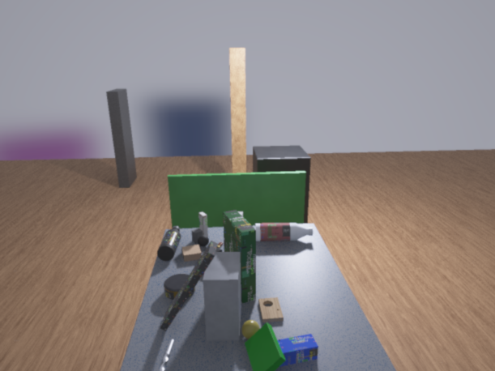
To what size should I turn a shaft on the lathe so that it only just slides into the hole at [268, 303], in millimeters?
26

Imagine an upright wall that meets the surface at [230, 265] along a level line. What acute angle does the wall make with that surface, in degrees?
90

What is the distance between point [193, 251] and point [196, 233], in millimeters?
104

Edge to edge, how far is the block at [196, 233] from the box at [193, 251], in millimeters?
54

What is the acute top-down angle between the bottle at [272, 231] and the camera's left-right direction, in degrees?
0

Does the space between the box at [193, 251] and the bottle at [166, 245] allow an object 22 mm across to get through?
no

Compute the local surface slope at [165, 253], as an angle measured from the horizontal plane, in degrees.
90

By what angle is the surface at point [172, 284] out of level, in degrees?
2

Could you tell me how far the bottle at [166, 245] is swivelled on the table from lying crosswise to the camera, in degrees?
90

